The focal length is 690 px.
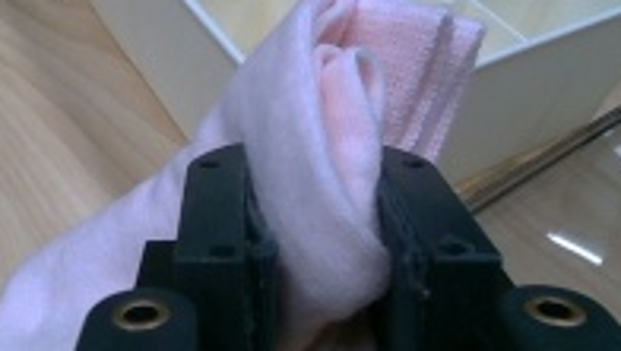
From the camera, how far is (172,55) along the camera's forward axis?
0.821 feet

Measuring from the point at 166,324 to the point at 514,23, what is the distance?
0.949 ft

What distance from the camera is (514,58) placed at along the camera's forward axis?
22.7cm

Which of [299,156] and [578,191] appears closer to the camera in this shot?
[299,156]

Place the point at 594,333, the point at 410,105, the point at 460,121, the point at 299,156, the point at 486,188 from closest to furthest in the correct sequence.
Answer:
the point at 594,333 → the point at 299,156 → the point at 410,105 → the point at 460,121 → the point at 486,188

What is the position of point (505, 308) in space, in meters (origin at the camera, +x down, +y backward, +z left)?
(0.013, -0.070, -0.019)

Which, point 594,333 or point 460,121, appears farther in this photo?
point 460,121

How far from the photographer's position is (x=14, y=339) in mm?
111

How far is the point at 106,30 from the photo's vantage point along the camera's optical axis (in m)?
0.325

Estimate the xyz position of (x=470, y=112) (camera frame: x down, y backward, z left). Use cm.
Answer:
(-2.2, -23.9, -5.4)

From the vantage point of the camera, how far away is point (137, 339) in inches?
2.45

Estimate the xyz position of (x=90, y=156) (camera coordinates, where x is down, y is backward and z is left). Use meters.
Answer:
(-0.008, -0.270, 0.089)

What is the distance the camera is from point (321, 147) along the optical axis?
0.089 metres

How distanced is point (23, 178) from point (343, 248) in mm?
207

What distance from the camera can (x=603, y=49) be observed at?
263 mm

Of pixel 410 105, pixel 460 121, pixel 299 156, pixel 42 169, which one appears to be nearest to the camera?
pixel 299 156

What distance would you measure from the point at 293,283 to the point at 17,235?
7.24 inches

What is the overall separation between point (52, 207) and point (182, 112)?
0.062 meters

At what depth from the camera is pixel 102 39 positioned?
0.320 meters

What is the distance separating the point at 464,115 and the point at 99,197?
136 mm

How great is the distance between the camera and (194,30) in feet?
0.722

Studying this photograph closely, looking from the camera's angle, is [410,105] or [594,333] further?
[410,105]

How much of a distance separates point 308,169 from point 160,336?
3.3cm
